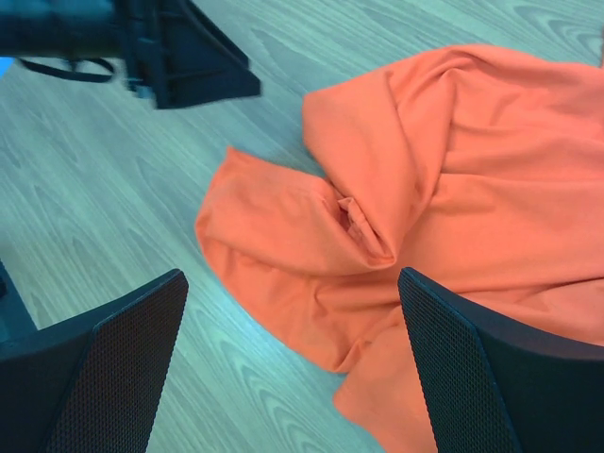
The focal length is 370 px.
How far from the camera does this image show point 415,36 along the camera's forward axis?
1.295 feet

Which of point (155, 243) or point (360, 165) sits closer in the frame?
point (360, 165)

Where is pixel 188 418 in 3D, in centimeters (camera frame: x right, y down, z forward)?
(-11.9, 19.5, 38.1)

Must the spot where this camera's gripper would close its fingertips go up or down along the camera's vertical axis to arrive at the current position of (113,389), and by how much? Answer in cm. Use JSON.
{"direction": "down", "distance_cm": 2.2}

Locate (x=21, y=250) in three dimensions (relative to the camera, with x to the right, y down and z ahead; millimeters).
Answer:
(-392, 29, 512)

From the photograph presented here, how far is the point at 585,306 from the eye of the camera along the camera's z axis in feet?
0.972

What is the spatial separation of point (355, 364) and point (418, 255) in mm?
115

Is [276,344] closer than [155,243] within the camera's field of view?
Yes

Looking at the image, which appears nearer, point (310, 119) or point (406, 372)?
point (406, 372)

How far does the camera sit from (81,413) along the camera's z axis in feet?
0.268

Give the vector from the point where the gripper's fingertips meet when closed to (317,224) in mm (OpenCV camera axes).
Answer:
(17, -24, 190)

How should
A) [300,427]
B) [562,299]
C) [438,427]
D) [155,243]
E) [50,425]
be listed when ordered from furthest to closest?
[155,243] > [300,427] > [562,299] > [438,427] > [50,425]

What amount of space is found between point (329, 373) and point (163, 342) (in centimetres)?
25.1

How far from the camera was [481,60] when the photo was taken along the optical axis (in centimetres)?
36.6

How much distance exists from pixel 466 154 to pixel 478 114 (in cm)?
4.3

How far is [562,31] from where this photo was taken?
34.8 cm

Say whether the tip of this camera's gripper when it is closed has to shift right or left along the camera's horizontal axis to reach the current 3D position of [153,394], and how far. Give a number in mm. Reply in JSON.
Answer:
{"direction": "left", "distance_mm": 43}

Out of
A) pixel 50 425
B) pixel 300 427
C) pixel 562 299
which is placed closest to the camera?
pixel 50 425

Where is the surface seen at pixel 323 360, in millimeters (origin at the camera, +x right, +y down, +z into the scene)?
(18, 123, 348)

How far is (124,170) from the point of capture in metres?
0.483

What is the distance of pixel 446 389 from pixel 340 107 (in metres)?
0.318

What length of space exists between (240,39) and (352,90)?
184mm

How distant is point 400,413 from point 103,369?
0.287 m

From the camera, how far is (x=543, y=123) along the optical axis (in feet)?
1.104

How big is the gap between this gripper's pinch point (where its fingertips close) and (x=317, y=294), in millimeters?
218

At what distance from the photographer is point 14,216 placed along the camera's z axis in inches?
20.91

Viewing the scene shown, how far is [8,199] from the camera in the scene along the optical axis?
54.3 cm
